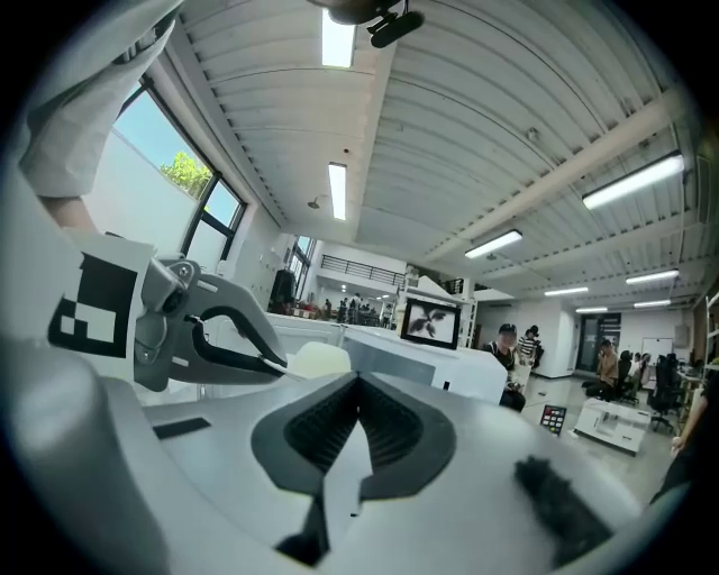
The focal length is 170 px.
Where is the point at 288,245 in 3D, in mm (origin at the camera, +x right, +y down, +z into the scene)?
(-1810, -1037, 3991)

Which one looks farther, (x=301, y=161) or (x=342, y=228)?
(x=342, y=228)

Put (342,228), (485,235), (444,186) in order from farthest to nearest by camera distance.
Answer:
1. (342,228)
2. (485,235)
3. (444,186)

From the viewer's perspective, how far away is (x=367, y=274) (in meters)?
3.950

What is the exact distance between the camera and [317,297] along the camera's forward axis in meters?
3.975

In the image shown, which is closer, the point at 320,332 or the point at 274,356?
the point at 274,356

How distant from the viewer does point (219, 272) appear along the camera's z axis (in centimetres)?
209.6

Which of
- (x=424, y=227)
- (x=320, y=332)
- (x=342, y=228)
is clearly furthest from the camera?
(x=342, y=228)

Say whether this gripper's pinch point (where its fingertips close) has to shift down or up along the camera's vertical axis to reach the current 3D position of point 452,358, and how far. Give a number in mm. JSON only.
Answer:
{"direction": "down", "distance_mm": 97}

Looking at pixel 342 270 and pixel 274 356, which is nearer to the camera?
pixel 274 356

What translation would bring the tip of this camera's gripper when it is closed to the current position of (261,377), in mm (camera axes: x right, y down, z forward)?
(-83, 30, 24)

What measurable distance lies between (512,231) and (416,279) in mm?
2093

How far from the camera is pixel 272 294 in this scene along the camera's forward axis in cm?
372.0

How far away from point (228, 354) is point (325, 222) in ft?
12.775

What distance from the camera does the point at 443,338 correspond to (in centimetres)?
39.6

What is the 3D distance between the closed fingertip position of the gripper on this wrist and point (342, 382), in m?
0.013

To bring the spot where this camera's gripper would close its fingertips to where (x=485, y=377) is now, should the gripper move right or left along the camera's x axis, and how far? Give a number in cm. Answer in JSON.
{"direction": "right", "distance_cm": 23.2}

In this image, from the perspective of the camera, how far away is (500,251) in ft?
8.189

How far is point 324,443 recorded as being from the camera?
6.6 centimetres

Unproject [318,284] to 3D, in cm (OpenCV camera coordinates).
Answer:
(-101.5, -5.0, 401.7)

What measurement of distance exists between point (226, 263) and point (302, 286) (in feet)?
6.419

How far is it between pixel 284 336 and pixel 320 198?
2.954m

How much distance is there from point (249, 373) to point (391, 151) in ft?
7.093

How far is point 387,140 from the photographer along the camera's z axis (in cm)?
144.0

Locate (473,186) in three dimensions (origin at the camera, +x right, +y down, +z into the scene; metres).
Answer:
(1.393, -1.233, 1.689)

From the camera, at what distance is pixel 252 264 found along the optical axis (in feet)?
8.717

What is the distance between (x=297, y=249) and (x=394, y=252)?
238.0 cm
